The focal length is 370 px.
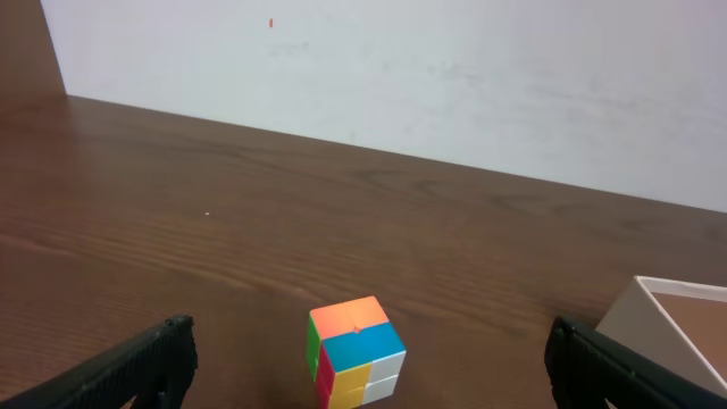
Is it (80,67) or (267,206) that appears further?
(80,67)

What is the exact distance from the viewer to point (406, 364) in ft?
0.923

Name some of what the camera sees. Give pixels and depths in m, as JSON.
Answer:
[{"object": "cube", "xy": [354, 352], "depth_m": 0.223}]

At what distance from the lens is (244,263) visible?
345mm

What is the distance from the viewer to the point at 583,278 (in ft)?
1.334

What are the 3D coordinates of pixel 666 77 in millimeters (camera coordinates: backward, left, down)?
(-516, -424, -180)

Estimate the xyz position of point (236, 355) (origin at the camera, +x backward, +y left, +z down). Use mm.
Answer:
(-264, 93, 108)

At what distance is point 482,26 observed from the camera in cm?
50.2

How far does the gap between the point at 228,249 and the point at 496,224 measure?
1.063 ft

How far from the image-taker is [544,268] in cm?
41.1

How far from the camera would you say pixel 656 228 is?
53.5cm

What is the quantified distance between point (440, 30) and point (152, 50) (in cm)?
43.1

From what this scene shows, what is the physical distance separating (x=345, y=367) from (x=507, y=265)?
25.6cm

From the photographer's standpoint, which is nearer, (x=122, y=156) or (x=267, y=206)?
(x=267, y=206)

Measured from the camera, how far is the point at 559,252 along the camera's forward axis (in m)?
0.443

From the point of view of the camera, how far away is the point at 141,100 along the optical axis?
600mm

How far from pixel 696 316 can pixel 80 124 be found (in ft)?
2.403

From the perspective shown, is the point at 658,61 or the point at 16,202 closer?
the point at 16,202
